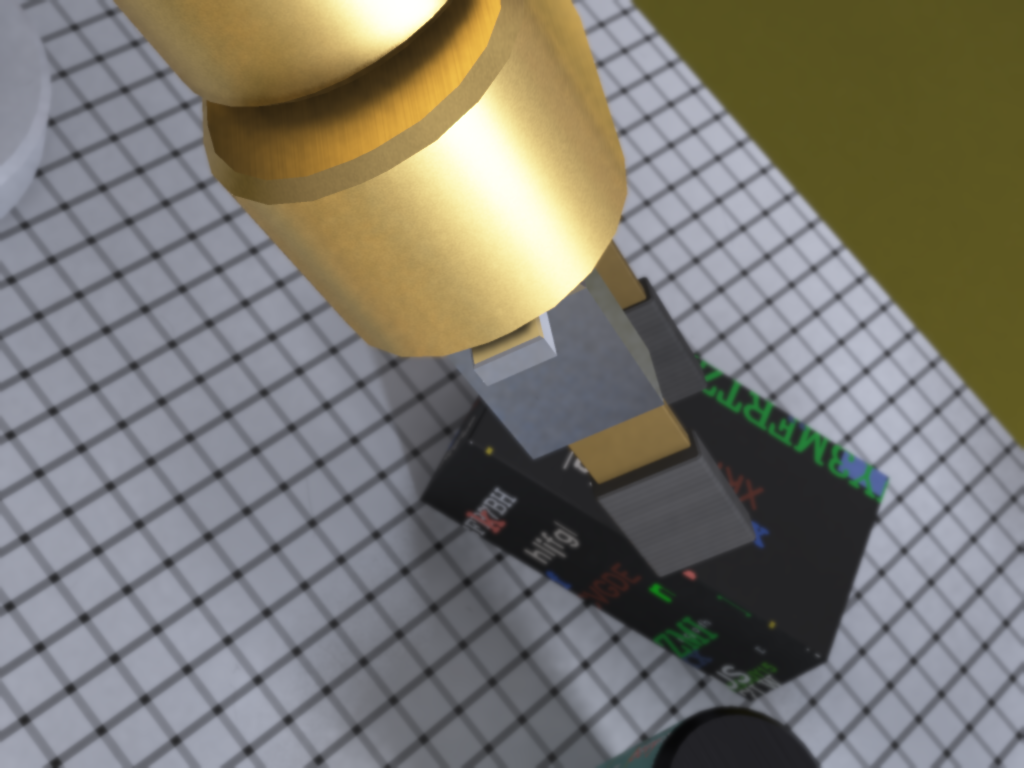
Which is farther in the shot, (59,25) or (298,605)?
(59,25)

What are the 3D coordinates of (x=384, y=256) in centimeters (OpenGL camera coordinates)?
(-1.9, 1.9, -21.4)

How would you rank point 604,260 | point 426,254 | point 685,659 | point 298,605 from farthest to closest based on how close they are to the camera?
1. point 685,659
2. point 298,605
3. point 604,260
4. point 426,254

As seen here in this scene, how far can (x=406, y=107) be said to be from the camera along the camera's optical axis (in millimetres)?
203

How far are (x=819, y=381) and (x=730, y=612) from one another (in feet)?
0.579

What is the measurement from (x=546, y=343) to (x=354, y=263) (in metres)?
0.034

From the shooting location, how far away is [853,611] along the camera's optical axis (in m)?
0.647

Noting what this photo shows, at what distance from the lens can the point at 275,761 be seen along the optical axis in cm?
52.9

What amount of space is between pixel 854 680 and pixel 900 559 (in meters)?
0.068

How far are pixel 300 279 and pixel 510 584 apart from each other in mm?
157

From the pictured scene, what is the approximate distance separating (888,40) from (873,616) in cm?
130.3

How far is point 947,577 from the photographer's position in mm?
673

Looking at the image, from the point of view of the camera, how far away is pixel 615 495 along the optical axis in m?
0.301

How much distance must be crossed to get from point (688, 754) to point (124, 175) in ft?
1.109

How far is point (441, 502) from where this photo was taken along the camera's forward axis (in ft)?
1.931

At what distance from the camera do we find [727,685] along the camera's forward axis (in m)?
0.605

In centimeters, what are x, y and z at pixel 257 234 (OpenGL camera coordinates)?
(-10.9, 6.4, -62.4)

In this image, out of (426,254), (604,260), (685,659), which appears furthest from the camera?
(685,659)

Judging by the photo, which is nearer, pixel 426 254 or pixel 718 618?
pixel 426 254

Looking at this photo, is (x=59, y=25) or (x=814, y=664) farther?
(x=59, y=25)

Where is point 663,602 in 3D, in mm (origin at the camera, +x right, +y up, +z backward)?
(60, -86, -575)

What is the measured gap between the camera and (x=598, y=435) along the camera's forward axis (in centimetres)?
29.0

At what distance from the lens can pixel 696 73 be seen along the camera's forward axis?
5.441ft
